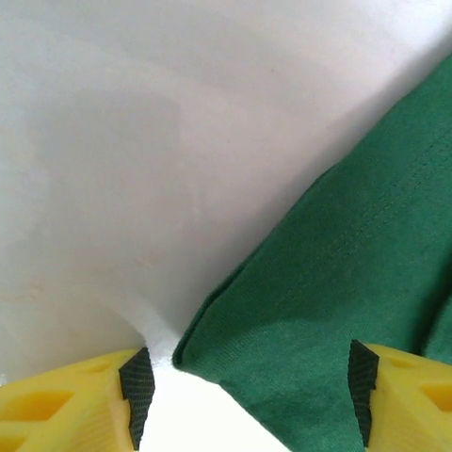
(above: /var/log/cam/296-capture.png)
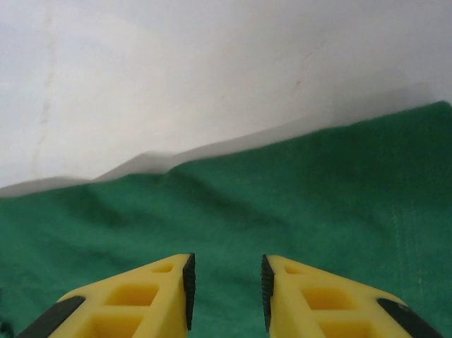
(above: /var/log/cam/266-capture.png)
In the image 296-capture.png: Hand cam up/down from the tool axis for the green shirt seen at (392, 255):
Up.
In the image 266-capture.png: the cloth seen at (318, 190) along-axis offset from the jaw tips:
0.038 m.
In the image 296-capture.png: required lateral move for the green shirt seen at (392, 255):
Right.
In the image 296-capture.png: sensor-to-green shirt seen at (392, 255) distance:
0.106 m.
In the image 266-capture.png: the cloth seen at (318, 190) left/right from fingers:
Right: 0.040 m.
